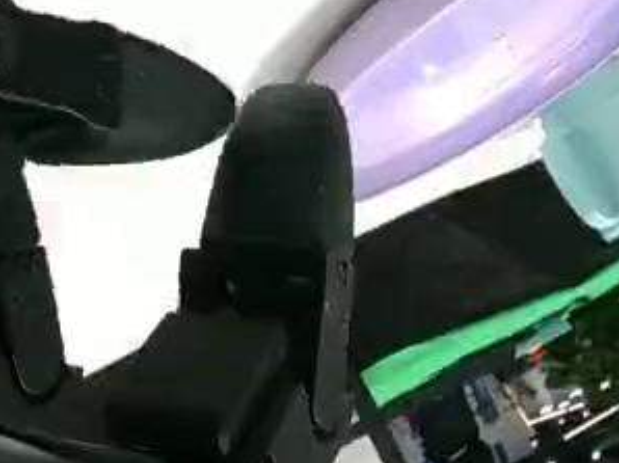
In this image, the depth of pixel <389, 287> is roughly 38.3 in.
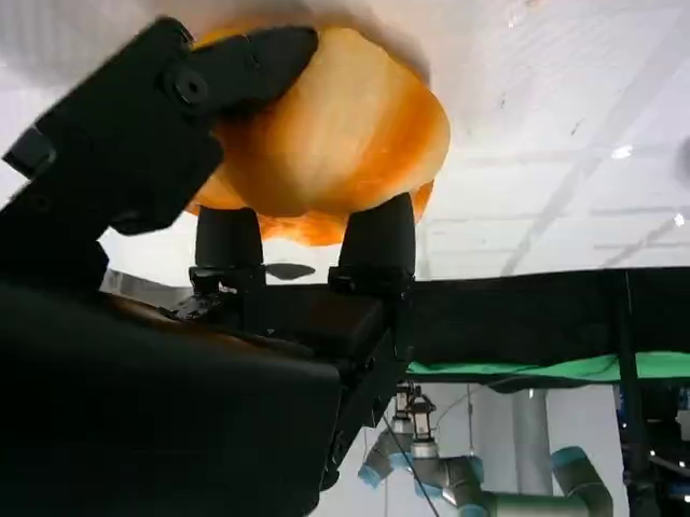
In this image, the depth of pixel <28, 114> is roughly 7.2 in.
